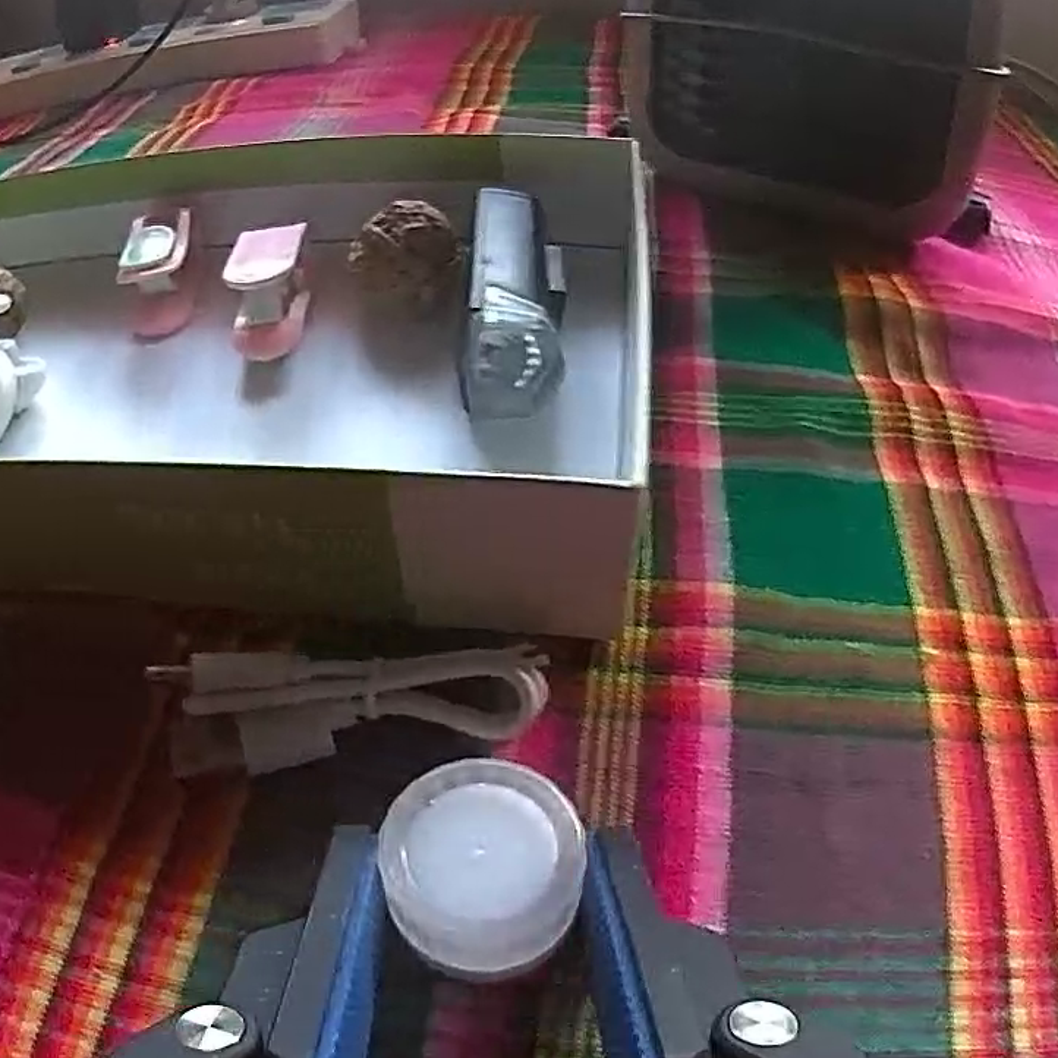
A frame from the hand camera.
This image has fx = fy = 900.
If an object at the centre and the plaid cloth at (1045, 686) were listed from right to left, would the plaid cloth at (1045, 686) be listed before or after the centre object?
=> before
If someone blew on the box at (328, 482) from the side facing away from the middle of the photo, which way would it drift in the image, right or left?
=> right
